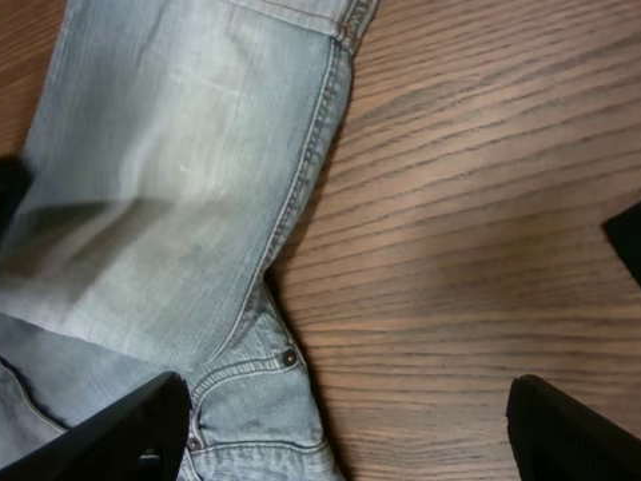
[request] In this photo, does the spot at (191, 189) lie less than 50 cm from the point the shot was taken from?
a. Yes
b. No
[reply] a. Yes
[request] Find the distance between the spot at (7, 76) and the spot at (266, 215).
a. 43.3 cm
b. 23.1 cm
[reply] b. 23.1 cm
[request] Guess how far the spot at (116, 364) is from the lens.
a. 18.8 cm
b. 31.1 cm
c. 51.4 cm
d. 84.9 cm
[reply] b. 31.1 cm
